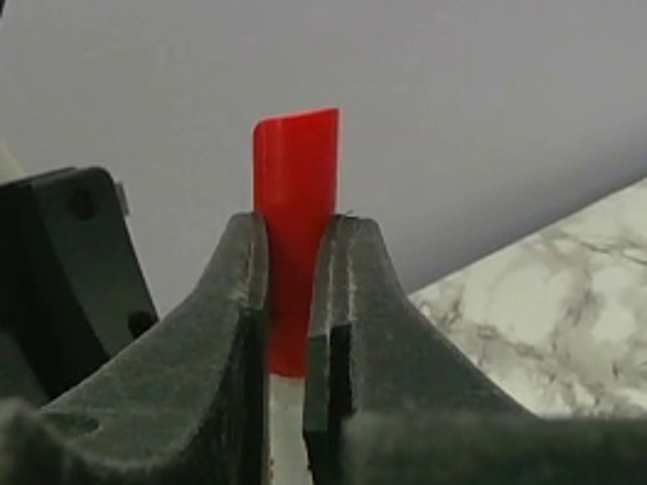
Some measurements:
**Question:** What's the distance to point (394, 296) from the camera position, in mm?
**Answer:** It's 108 mm away.

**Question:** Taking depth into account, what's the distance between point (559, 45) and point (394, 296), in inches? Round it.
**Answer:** I'd say 29 in.

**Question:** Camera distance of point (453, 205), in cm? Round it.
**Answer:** Approximately 81 cm.

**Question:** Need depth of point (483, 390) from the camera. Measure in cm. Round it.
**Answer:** Close to 8 cm.

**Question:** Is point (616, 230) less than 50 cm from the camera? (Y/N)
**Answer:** N

